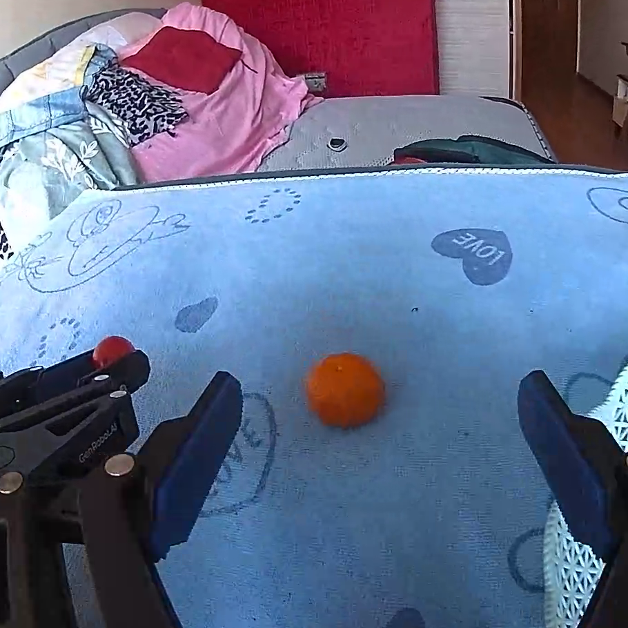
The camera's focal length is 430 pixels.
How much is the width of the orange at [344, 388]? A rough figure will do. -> 4 cm
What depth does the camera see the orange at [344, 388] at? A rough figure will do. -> 20 cm
